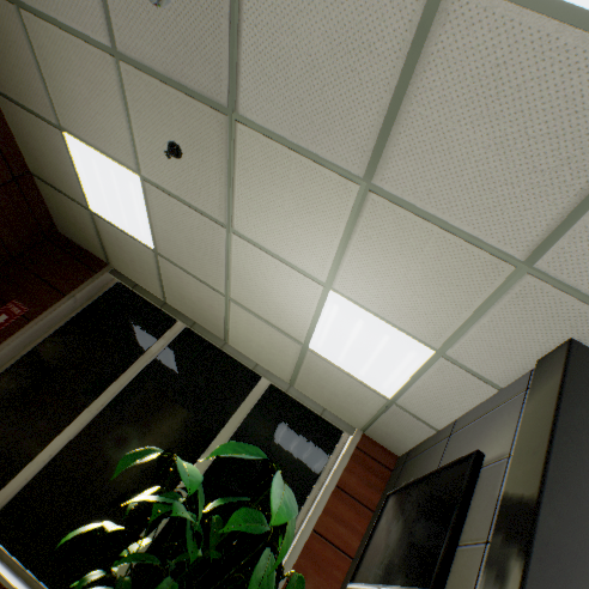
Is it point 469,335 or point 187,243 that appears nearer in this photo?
point 469,335

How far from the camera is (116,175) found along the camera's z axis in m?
3.75

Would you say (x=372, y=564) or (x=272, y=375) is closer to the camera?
(x=372, y=564)

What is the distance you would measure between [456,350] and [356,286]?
866mm

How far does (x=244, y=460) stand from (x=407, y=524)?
7.07 feet

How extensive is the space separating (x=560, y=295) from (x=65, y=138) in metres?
4.38

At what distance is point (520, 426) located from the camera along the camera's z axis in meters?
2.14

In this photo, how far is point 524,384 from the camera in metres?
2.47

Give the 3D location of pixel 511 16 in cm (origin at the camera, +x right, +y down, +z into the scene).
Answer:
(83, -106, 153)

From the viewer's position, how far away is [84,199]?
4.45 metres

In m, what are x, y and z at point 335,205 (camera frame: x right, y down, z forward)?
(0.27, -0.58, 2.55)

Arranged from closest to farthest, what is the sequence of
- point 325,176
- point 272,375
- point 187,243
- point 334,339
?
1. point 325,176
2. point 334,339
3. point 187,243
4. point 272,375

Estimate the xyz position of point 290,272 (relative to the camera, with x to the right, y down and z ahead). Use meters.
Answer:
(-0.04, -0.18, 3.26)

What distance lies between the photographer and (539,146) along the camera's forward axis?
1734 millimetres

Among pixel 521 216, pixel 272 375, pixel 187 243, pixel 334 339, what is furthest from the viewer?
pixel 272 375

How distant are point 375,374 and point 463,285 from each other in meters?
1.42

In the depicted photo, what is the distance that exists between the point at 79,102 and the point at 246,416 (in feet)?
11.6

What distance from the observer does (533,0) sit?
1.48 metres

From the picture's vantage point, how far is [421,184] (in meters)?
2.14

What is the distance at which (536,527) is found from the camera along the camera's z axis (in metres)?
1.55

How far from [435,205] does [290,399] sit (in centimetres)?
328

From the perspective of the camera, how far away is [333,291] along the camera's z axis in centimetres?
313

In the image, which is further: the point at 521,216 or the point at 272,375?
the point at 272,375
